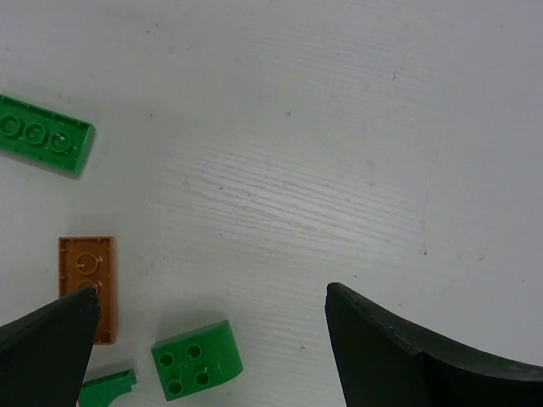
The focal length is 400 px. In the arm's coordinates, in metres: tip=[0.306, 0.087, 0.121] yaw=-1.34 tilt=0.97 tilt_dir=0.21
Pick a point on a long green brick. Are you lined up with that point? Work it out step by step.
Long green brick: pixel (53, 139)
Where the gripper would land if lowered straight down: (211, 289)
Gap right in the picture ≈ -0.095 m
Gap up in the picture ≈ 0.091 m
Picture right, in the arm's axes = (cos(yaw), sin(yaw)) = (cos(-1.34), sin(-1.34)) = (0.229, -0.973)
Picture up, in the arm's axes = (-sin(yaw), cos(yaw)) = (0.973, 0.229)
Move = gap right * picture right + gap up * picture up = -0.095 * (0.229, -0.973) + 0.091 * (0.973, 0.229) = (0.067, 0.113) m
New position = tip + move = (0.306, 0.087) + (0.067, 0.113) = (0.373, 0.200) m
Length of the move = sqrt(0.067^2 + 0.113^2) = 0.131 m
Lined up (within 0.02 m)? 0.131 >= 0.02, so no
